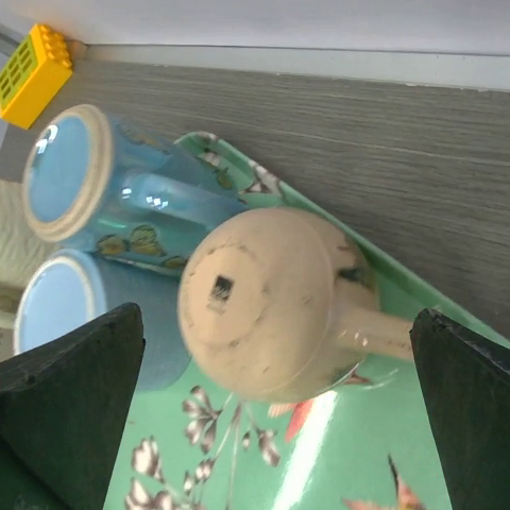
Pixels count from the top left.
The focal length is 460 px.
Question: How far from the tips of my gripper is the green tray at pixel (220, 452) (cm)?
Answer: Distance is 19.6 cm.

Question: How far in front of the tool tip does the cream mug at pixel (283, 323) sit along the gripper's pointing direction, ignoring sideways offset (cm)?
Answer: 2.4 cm along the approach axis.

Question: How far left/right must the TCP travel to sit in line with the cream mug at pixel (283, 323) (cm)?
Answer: My estimate is 0.2 cm to the right.

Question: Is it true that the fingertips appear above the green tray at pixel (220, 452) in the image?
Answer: Yes.

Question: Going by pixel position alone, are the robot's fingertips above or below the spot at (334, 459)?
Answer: In the photo, the robot's fingertips are above the spot at (334, 459).

